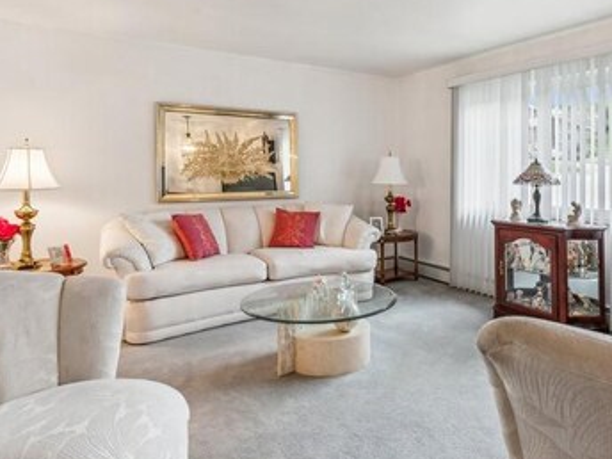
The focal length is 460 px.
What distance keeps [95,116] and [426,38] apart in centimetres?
295

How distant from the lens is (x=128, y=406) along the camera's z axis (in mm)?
1629

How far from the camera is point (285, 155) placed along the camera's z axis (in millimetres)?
5005

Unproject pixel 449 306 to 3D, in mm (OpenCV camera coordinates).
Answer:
(1330, 693, 4098)

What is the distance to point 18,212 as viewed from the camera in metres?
3.72

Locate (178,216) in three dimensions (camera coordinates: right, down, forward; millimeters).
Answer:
(-1041, -144, 4200)

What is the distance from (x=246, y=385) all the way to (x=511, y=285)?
226 centimetres

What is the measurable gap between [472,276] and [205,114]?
123 inches

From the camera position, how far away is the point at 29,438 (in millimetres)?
1464

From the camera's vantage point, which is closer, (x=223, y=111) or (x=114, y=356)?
(x=114, y=356)

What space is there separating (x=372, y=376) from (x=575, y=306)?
68.2 inches

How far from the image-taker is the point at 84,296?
1.88 m

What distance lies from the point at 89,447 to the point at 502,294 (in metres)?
3.26

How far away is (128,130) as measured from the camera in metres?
4.38

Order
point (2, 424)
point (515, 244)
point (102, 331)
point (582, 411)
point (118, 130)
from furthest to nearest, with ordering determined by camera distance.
point (118, 130) > point (515, 244) > point (102, 331) > point (2, 424) > point (582, 411)

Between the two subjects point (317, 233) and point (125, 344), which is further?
point (317, 233)

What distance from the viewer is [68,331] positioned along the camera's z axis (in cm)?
186

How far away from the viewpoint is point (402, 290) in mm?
4729

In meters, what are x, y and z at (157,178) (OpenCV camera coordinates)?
(-1.31, -0.50, 4.49)

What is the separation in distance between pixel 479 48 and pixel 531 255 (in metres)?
2.00

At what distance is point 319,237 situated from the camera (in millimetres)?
4724

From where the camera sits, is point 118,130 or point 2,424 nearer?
point 2,424

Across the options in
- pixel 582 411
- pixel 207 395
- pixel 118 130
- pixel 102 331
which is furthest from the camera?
pixel 118 130
